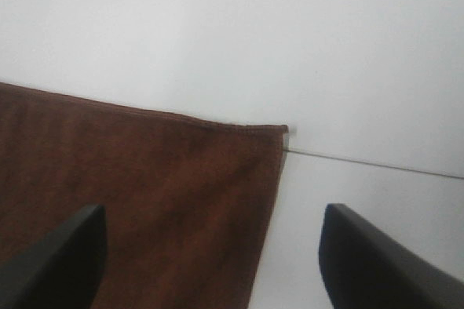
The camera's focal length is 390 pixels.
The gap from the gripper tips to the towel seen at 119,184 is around 0.132 metres.
